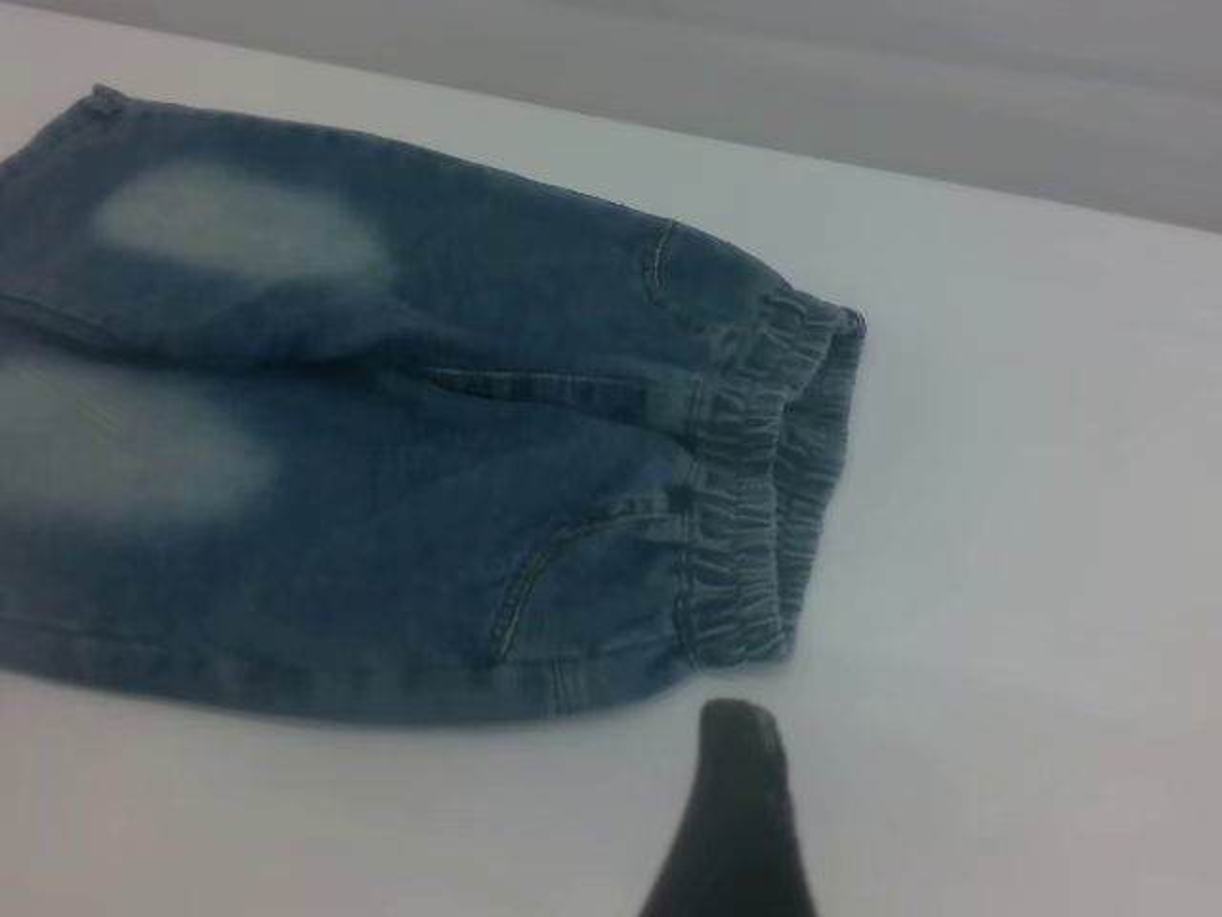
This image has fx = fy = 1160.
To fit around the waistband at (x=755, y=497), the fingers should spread 67 mm.
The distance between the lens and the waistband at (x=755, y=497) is 525 mm.
